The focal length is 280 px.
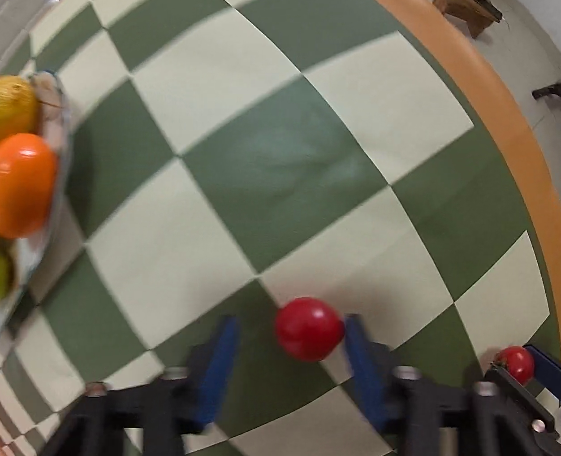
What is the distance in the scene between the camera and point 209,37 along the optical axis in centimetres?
13.7

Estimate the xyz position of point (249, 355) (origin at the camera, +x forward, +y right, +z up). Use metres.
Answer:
(0.134, -0.017, -0.067)

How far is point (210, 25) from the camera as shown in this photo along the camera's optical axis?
137 mm

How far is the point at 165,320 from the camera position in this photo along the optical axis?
0.136 metres

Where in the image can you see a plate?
(58,123)

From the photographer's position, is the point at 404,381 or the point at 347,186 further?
the point at 347,186

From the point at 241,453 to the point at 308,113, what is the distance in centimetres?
20.9

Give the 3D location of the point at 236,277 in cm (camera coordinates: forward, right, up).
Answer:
(13.4, -2.2, -2.4)

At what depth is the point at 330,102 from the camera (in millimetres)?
133

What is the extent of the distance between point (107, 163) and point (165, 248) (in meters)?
0.066

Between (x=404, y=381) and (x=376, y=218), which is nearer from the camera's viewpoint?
(x=404, y=381)

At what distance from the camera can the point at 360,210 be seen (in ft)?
0.431

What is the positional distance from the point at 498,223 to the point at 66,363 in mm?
312

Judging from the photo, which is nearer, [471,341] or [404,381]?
[404,381]

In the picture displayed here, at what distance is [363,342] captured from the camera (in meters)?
0.096

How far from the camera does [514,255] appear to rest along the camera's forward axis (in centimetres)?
12.5

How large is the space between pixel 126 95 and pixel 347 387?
8.60 inches

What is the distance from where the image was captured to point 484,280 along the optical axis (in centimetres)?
12.7
